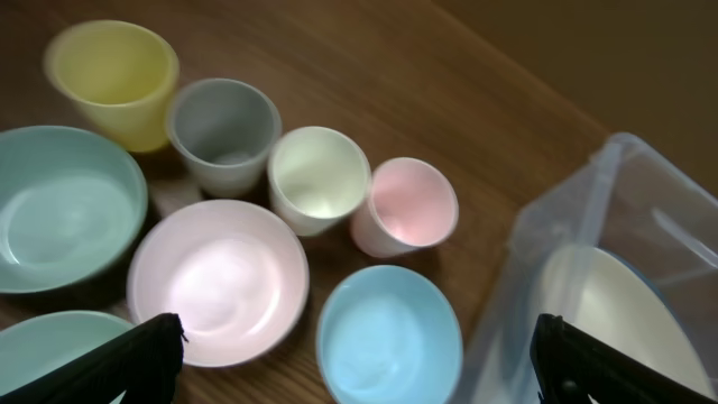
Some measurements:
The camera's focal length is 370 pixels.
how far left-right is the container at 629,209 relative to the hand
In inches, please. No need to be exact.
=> right 11
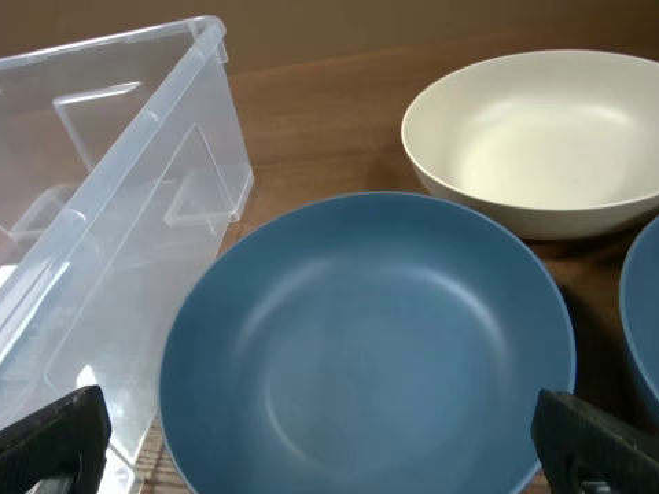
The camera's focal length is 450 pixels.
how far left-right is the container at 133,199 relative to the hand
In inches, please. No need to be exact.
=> left 4
